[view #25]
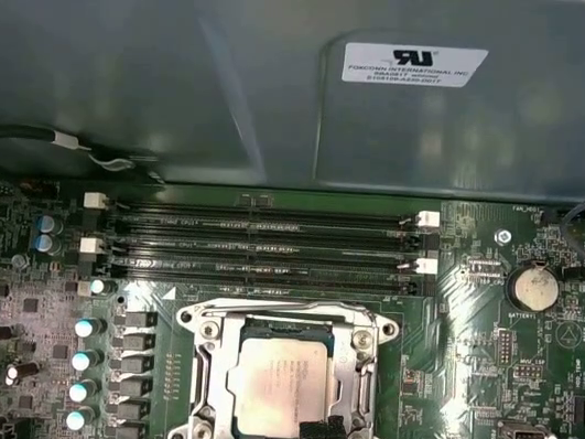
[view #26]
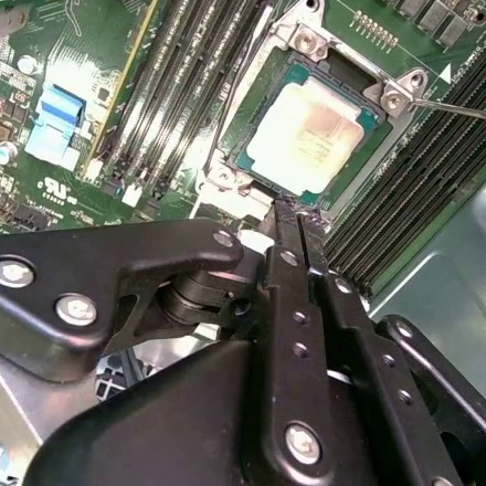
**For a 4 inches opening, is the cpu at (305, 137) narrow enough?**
Yes.

